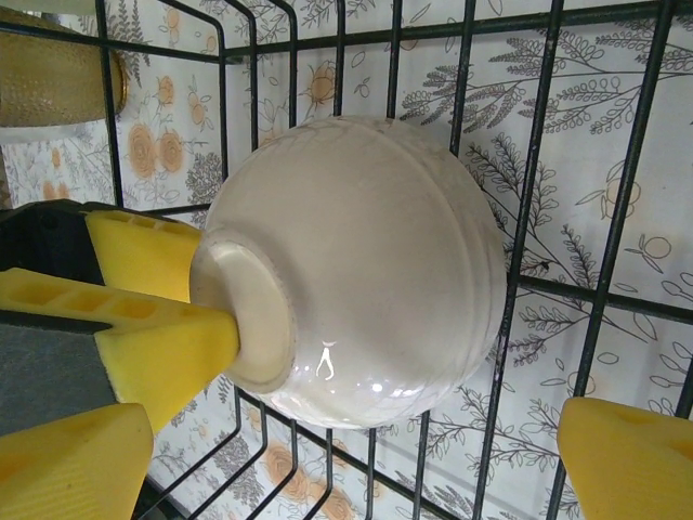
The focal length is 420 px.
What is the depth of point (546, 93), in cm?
13.6
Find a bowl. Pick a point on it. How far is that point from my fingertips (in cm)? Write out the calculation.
Where the fingertips would meet: pixel (355, 420), depth ~ 9.3 cm
Bowl: pixel (350, 249), depth ~ 10.9 cm
Forward = object depth - fingertip depth = 10.9 - 9.3 = 1.6 cm
Right of the fingertips ~ -0.1 cm
Down from the fingertips ~ -3.8 cm
Straight-line distance = sqrt(forward**2 + right**2 + down**2) = sqrt(1.6**2 + (-0.1)**2 + (-3.8)**2) = 4.1 cm
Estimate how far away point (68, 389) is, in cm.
9.8
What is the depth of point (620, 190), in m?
0.128
